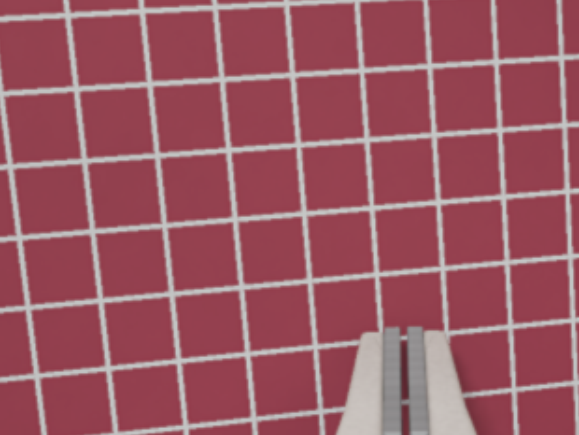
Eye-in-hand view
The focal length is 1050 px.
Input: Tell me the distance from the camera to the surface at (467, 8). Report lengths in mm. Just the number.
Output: 127
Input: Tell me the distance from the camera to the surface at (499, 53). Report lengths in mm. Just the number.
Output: 128
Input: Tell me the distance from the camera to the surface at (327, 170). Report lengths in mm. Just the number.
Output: 128
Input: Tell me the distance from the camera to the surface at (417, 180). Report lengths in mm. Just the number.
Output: 129
